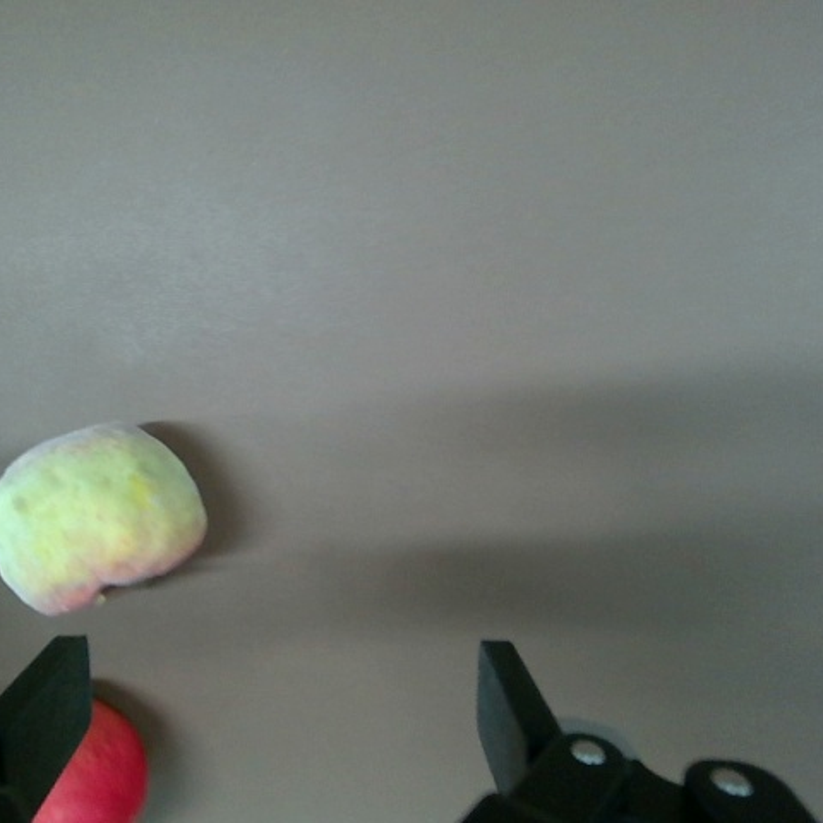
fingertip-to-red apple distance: 16 centimetres
